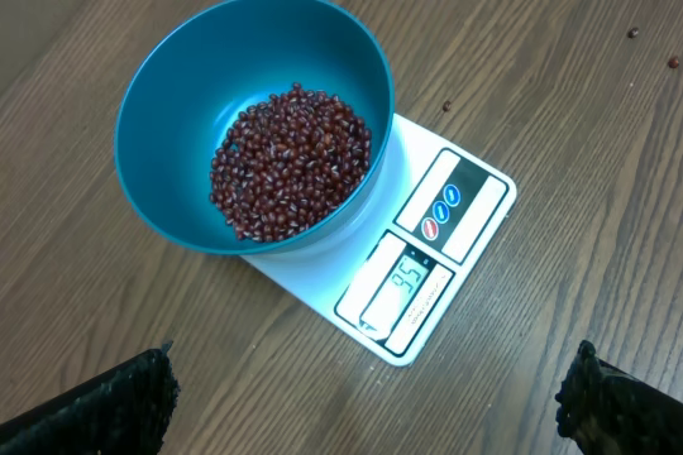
how much sideways and how much vertical for the gripper to target the blue bowl at pixel (254, 46)
(in cm) Leave out the unit. Positive means right and down.
-8.4, -6.1
Give me the fingertip distance to the white scale at pixel (378, 276). (in cm) Leave out the unit.
18.2
